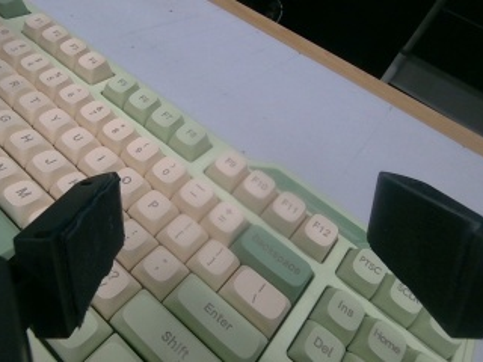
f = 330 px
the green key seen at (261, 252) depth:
14.7cm.
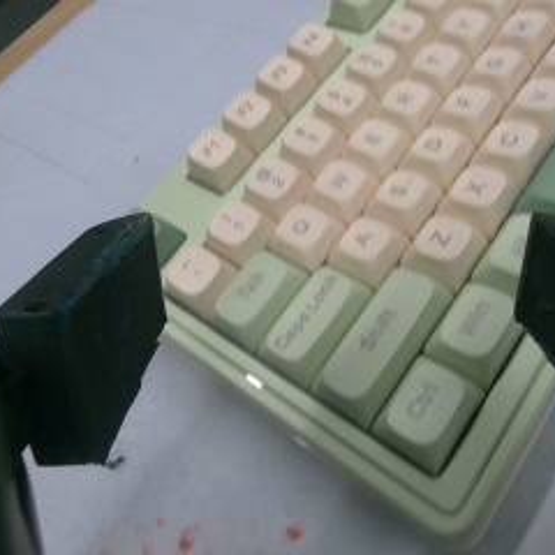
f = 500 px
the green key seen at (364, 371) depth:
11.9cm.
